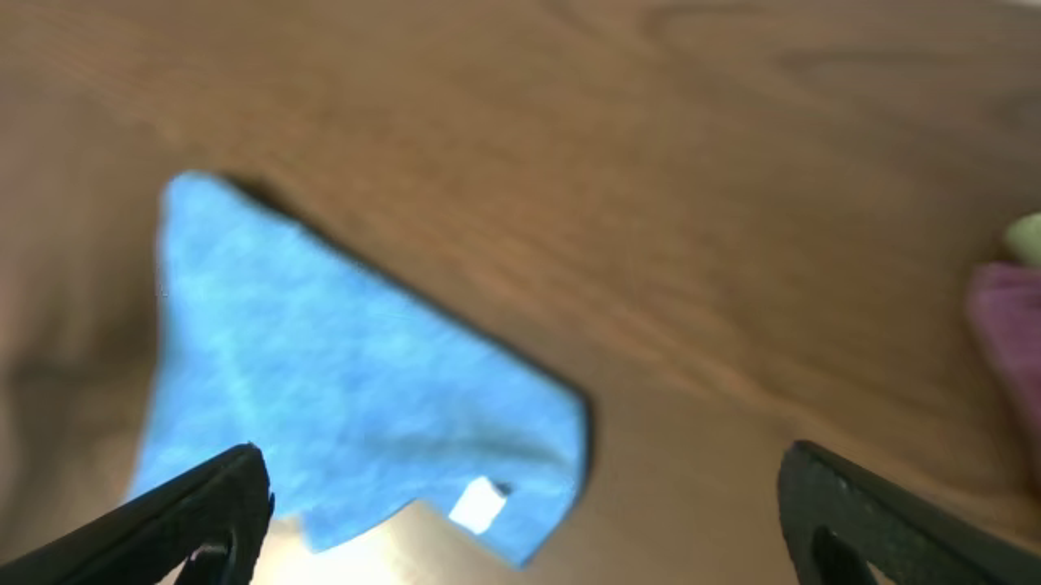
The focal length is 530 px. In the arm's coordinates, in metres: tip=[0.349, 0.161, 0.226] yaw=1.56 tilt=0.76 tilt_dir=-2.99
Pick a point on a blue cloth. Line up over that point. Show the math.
Blue cloth: at (319, 368)
Spot straight below the gripper: (575, 470)
Offset right in the picture ≈ -0.171 m
Offset up in the picture ≈ 0.064 m
Picture right, in the arm's axes = (cos(yaw), sin(yaw)) = (cos(1.56), sin(1.56)) = (0.011, 1.000)
Picture up, in the arm's axes = (-sin(yaw), cos(yaw)) = (-1.000, 0.011)
Move = offset right × picture right + offset up × picture up = -0.171 × (0.011, 1.000) + 0.064 × (-1.000, 0.011) = (-0.066, -0.170) m
New position = tip + move = (0.349, 0.161) + (-0.066, -0.170) = (0.283, -0.009) m
Length of the move = √((-0.066)² + (-0.170)²) = 0.182 m
Lined up to begin with (within 0.02 m)? 0.182 ≥ 0.02, so no
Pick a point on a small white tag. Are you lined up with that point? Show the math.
Small white tag: at (482, 501)
Spot straight below the gripper: (575, 470)
Offset right in the picture ≈ -0.057 m
Offset up in the picture ≈ -0.019 m
Picture right, in the arm's axes = (cos(yaw), sin(yaw)) = (cos(1.56), sin(1.56)) = (0.011, 1.000)
Picture up, in the arm's axes = (-sin(yaw), cos(yaw)) = (-1.000, 0.011)
Move = offset right × picture right + offset up × picture up = -0.057 × (0.011, 1.000) + (-0.019) × (-1.000, 0.011) = (0.018, -0.057) m
New position = tip + move = (0.349, 0.161) + (0.018, -0.057) = (0.367, 0.104) m
Length of the move = √(0.018² + (-0.057)²) = 0.060 m
Lined up (within 0.02 m)? 0.060 ≥ 0.02, so no
